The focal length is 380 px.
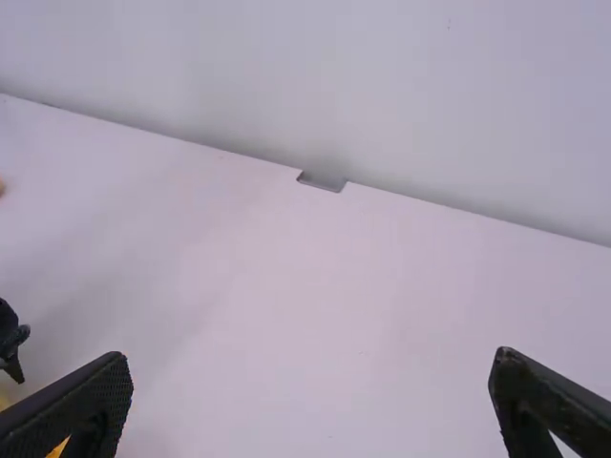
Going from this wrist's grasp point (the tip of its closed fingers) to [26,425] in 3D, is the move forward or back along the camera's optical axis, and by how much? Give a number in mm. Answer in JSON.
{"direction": "back", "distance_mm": 33}

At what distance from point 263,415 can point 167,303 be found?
14.4 cm

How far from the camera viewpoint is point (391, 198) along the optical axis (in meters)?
0.486

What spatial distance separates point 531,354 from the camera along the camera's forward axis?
0.321 m

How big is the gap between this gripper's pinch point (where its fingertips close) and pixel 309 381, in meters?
0.224

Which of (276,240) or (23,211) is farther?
(23,211)

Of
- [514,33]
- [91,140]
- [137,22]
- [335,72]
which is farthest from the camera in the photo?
[91,140]

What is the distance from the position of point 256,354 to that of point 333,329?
7.2cm

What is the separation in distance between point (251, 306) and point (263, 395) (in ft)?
0.287

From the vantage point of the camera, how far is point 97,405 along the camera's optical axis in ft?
0.266

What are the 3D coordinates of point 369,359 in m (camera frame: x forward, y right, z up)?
(0.317, 0.054, -0.107)

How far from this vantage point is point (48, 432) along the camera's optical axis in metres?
0.067

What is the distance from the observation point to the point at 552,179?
0.424 meters

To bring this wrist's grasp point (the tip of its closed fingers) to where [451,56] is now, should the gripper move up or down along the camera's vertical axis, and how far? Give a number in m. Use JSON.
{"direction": "up", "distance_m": 0.220}

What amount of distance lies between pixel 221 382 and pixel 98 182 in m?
0.351

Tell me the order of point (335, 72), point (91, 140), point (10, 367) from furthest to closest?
point (91, 140) > point (335, 72) > point (10, 367)

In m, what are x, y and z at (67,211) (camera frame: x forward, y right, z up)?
(0.459, -0.296, 0.027)

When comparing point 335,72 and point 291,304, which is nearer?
point 291,304

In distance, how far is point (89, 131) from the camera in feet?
2.009

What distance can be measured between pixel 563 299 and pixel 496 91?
0.733ft

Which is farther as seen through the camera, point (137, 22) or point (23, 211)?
point (137, 22)

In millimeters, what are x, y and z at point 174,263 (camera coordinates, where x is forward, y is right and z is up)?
(396, -140, -32)

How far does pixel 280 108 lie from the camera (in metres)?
0.514

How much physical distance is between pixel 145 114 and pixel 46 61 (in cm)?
21.0

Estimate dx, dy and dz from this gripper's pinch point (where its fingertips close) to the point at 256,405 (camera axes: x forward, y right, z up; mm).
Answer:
(193, -40, -98)

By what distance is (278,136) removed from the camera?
543 millimetres

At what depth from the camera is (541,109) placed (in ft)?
1.263
